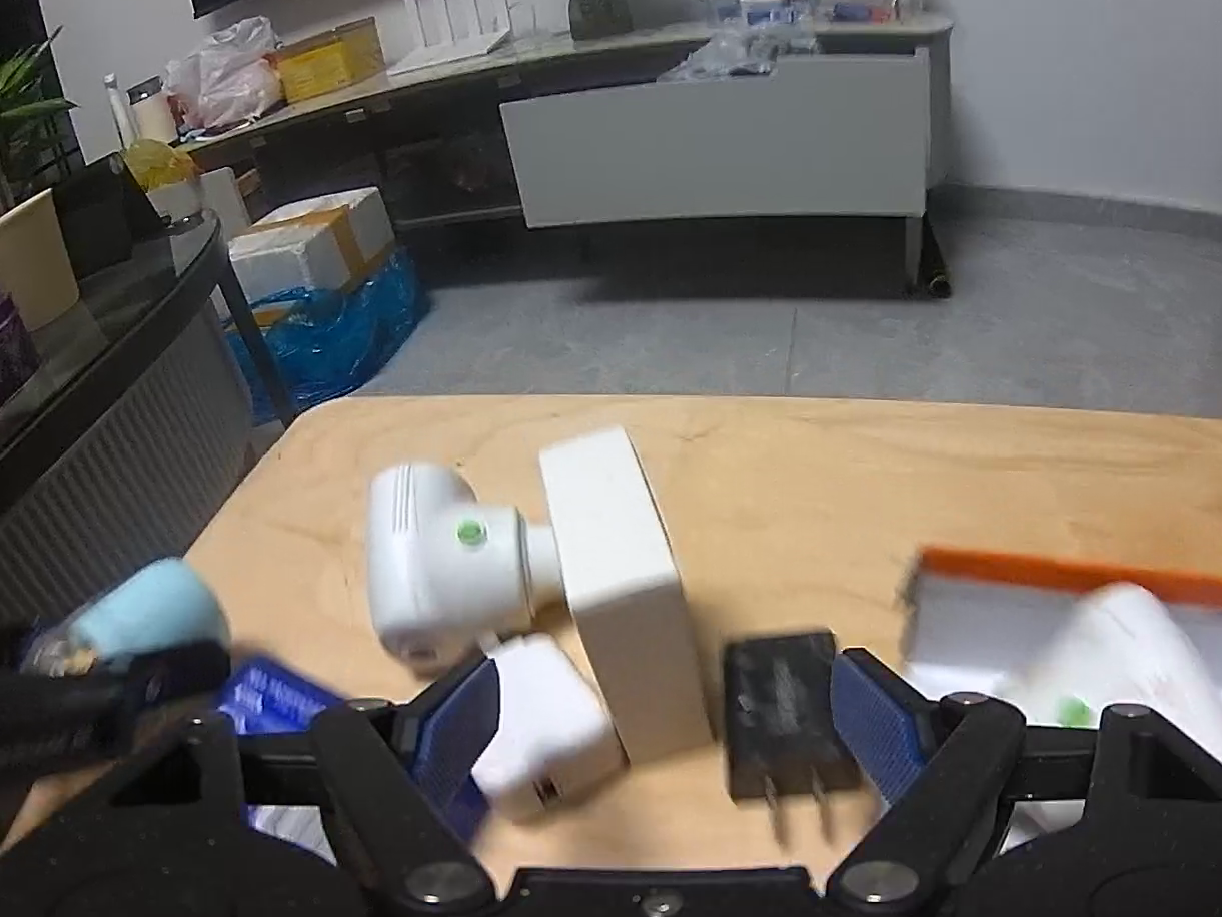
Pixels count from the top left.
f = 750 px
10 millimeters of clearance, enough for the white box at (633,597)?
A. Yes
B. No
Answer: B
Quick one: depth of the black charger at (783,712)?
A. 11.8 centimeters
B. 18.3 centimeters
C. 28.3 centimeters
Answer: B
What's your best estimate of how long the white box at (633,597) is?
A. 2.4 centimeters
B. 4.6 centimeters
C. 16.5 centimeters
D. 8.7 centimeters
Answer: D
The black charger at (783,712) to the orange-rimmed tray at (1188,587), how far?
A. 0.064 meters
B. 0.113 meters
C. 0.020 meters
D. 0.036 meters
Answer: B
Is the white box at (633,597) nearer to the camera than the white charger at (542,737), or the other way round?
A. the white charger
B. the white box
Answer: B
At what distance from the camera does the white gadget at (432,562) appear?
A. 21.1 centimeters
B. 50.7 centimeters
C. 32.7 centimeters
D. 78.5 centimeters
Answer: A
